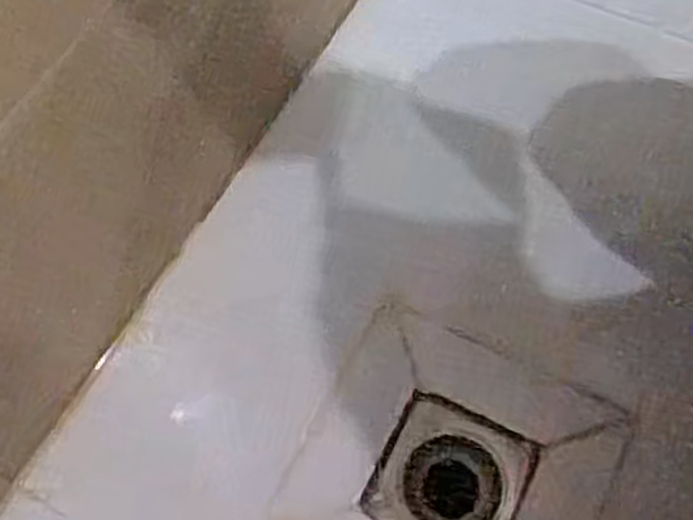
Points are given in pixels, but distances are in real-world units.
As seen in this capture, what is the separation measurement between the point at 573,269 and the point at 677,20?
0.28 meters

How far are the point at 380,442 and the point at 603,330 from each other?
0.19 meters

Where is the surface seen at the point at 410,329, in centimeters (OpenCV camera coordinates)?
(5.0, 5.4, 69.5)

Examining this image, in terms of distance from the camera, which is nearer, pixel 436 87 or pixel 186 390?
pixel 186 390

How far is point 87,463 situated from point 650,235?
18.33 inches

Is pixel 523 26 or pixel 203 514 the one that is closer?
pixel 203 514

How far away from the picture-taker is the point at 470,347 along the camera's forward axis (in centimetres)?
69.1

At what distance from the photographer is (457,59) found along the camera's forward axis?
2.619 ft

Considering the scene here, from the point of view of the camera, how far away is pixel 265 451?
0.67 metres

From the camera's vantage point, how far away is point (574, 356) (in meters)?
0.68

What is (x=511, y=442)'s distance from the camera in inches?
26.39

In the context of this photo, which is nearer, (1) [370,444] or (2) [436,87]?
(1) [370,444]

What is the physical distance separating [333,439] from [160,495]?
132 mm

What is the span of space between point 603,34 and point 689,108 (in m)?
0.11

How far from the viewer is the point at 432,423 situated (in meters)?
0.68

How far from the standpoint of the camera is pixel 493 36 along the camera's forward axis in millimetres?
812

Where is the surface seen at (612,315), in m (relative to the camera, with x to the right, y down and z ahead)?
(0.204, 0.042, 0.694)

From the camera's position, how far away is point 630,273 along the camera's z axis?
0.70m

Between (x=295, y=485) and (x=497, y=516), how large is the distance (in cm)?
14.7

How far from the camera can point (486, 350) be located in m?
0.69

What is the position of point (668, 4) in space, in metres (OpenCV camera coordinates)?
(0.301, -0.238, 0.826)
